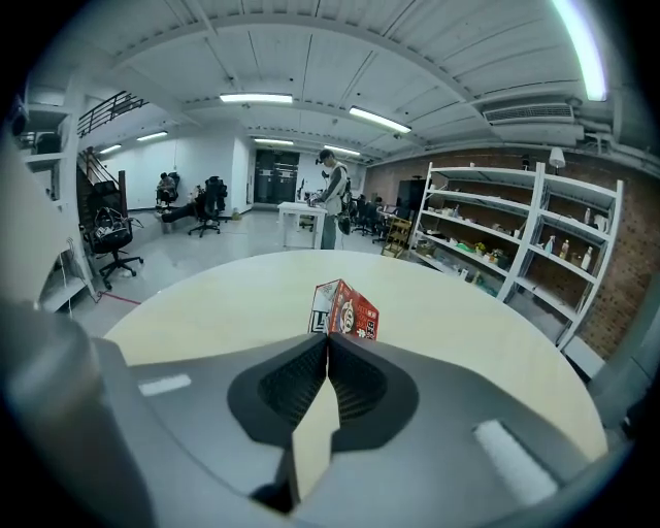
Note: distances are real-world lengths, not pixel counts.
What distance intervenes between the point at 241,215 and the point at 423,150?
5976mm

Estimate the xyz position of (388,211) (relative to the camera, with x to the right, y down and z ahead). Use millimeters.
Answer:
(1727, -1370, 4478)

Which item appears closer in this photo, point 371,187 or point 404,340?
point 404,340

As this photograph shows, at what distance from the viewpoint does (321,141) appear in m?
4.352

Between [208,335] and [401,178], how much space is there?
17.437 ft

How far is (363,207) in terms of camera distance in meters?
4.074

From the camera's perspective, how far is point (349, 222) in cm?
228.4

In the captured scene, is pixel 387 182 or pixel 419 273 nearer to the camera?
pixel 419 273

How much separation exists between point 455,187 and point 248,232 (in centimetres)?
445.7

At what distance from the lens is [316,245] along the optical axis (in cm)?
201.6

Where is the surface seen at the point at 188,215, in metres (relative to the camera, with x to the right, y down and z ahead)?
(-2.779, -0.815, 2.335)

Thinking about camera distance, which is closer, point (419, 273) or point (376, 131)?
point (419, 273)

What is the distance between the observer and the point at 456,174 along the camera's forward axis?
2211 mm

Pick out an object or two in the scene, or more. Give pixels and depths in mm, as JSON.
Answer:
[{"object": "person", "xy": [332, 195], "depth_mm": 1909}]

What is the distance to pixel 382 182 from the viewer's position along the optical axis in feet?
17.338

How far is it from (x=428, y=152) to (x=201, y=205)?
5282mm

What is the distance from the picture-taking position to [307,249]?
2739mm

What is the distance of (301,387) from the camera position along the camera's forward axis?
0.071 metres
